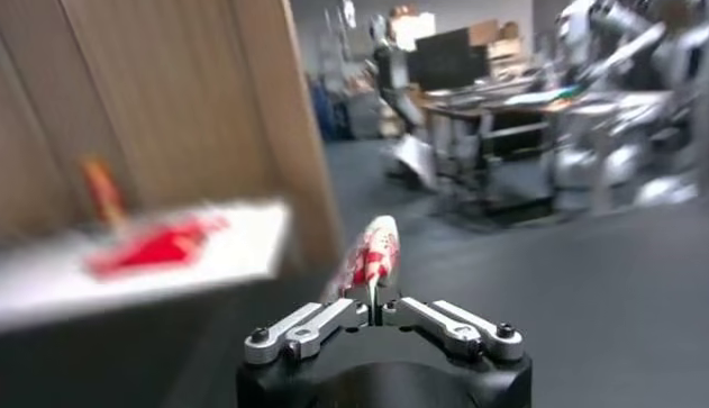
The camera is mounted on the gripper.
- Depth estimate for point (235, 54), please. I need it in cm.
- 128.9 cm
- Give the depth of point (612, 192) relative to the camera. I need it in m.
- 2.611 m
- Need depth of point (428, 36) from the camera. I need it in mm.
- 2161 mm
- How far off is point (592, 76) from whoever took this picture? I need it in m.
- 2.350 m
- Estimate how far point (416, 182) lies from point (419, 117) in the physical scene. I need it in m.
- 0.754 m
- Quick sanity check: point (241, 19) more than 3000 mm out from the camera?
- nope
